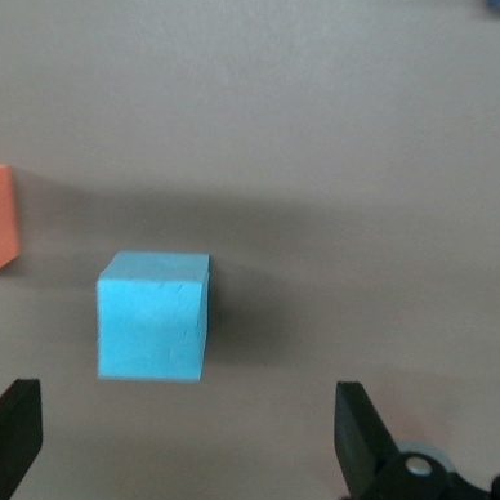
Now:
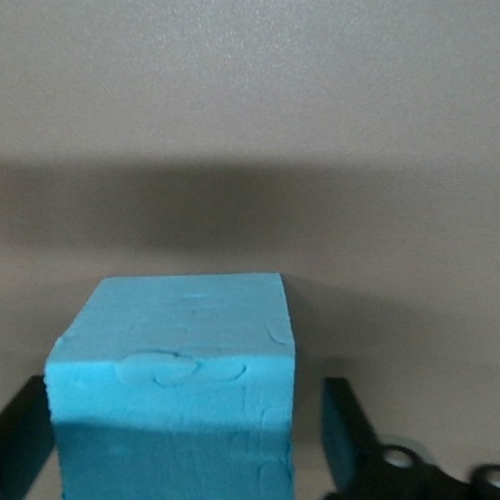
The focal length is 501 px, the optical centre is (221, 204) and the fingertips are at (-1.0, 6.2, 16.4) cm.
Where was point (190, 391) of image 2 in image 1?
[158, 296]
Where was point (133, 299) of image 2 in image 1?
[134, 260]
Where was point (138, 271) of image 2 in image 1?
[137, 248]
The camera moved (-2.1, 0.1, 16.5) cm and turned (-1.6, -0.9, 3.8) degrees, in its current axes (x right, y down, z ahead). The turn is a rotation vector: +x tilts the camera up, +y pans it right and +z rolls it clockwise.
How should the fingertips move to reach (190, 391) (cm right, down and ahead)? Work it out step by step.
In image 1: (158, 296)
Lens distortion: small
Corrected for the turn = (158, 296) rotated by (1.6, 0.9, -3.8) degrees = (172, 285)
Parallax in y = 285 - 391 = -106 px
Pixels from centre = 285 - 204 = 81 px
Depth = (focal length * move down - pixels from centre * move ahead) / parallax = (501 * 0.1 - 81 * 16.5) / (-106) = (50.1 - 1336.5) / (-106) = -1286.4 / (-106) = 12.1 cm
Right of the camera = (x - centre x) * depth / focal length = (190 - 221) * 12.1 / 501 = -0.7 cm
Down from the camera = (y - centre y) * depth / focal length = (391 - 204) * 12.1 / 501 = 4.5 cm
From the fingertips = (right, down, depth) - fingertips = (-0.7, 4.5, 12.1) - (-1.0, 6.2, 16.4) = (0.3, -1.7, -4.3) cm
If I closed now, would that point be between the fingertips? no
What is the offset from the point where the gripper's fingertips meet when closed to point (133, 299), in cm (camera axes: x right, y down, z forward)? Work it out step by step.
In image 1: (134, 260)
Lens distortion: small
Corrected for the turn = (134, 260) rotated by (1.6, 0.9, -3.8) degrees = (146, 251)
Parallax in y = 251 - 299 = -48 px
Pixels from centre = 251 - 204 = 47 px
Depth = (focal length * move down - pixels from centre * move ahead) / parallax = (501 * 0.1 - 47 * 16.5) / (-48) = (50.1 - 775.5) / (-48) = -725.4 / (-48) = 15.1 cm
Right of the camera = (x - centre x) * depth / focal length = (133 - 221) * 15.1 / 501 = -2.7 cm
Down from the camera = (y - centre y) * depth / focal length = (299 - 204) * 15.1 / 501 = 2.9 cm
From the fingertips = (right, down, depth) - fingertips = (-2.7, 2.9, 15.1) - (-1.0, 6.2, 16.4) = (-1.7, -3.3, -1.3) cm
If I closed now, would that point be between the fingertips? no
